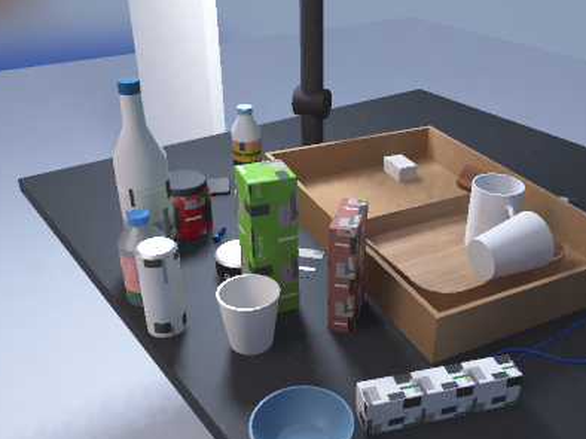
Prompt: Point (338, 402) and the jar at (191, 204): distance (millimeters)?
Response: 488

Prompt: Find which of the jar at (191, 204) and the block at (400, 167) lies farther from the camera.
Response: block

Prompt: Which is farther away in this picture, point (289, 188) or the mug at (493, 204)?
Response: mug at (493, 204)

Prompt: For this image, determine the depth of point (455, 247). Give it in millimeters.
Response: 1051

Prompt: Depth estimate for point (418, 414), please. Give it in millimeters.
Response: 704

Prompt: the depth at point (429, 335) (millimeters)?
Response: 795

Prompt: I want to know how far point (121, 81) is from the camera. Give it in millimeters.
Response: 897

Prompt: Estimate how far from the lens point (153, 313) is. Give it in millimeters.
Response: 846

